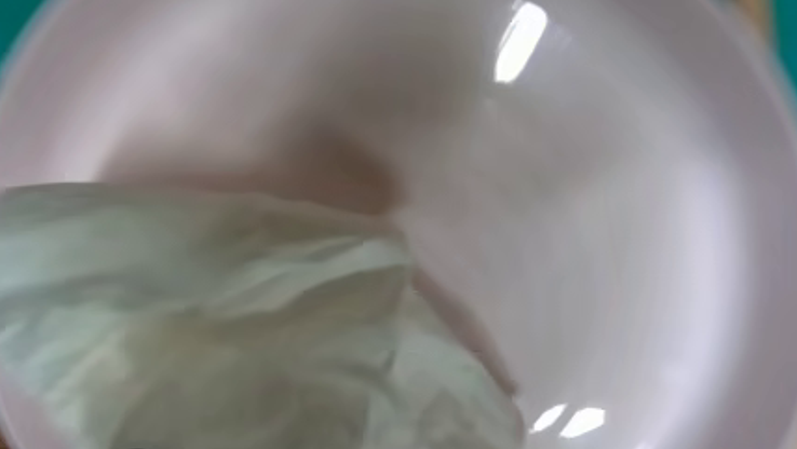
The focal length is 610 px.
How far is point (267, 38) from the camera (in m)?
0.133
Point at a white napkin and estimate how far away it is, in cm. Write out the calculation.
Position in the image: (211, 326)
Edge pixels: (9, 375), (445, 329)
Size in the image = √((445 - 9)² + (375 - 329)²) = 438 px
True size ≈ 10.9 cm
Depth = focal length × true size / size in the image = 610 × 10.9 / 438 = 15.2 cm
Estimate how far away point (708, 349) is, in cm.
14.1
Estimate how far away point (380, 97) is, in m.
0.138
